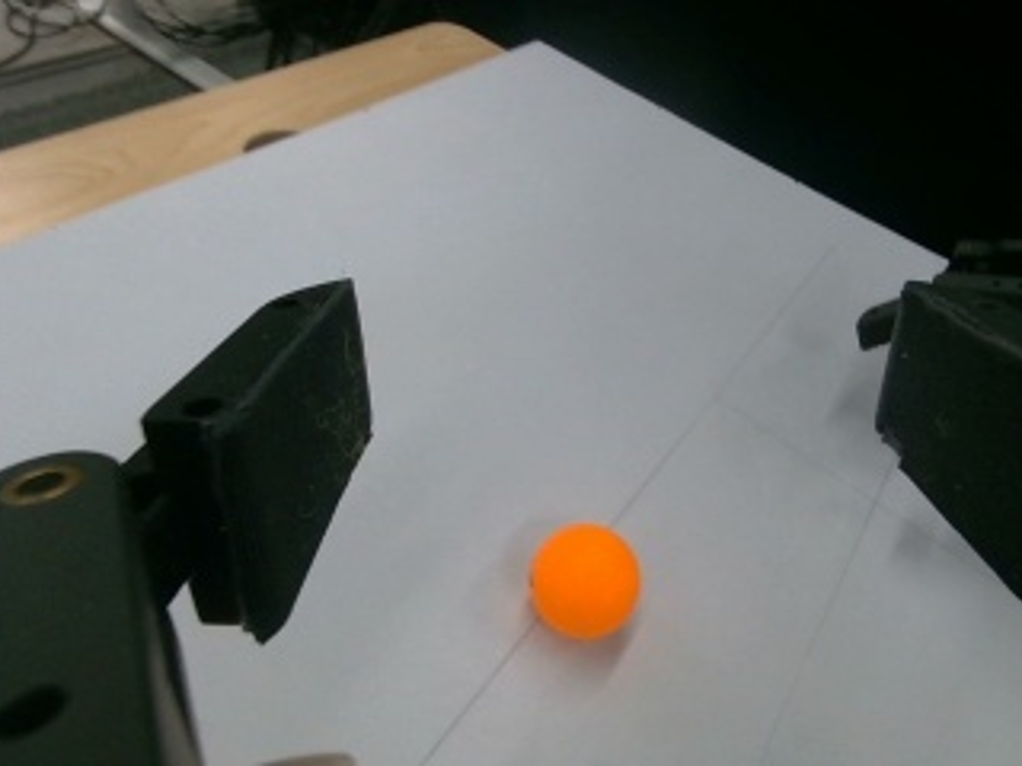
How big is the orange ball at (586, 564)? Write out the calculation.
Physical size ~ 3.8 cm
Opposite edges: (586, 525), (586, 636)
Apparent size = 636 - 525 = 111 px
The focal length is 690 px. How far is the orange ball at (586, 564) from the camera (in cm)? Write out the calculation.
Distance = focal length * physical size / apparent size = 690 * 3.8 / 111 = 23.6 cm
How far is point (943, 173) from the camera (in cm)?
98.7
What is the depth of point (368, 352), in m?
0.327
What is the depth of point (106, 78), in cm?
158.5
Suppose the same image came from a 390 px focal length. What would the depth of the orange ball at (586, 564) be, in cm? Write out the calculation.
Distance = focal length * physical size / apparent size = 390 * 3.8 / 111 = 13.4 cm
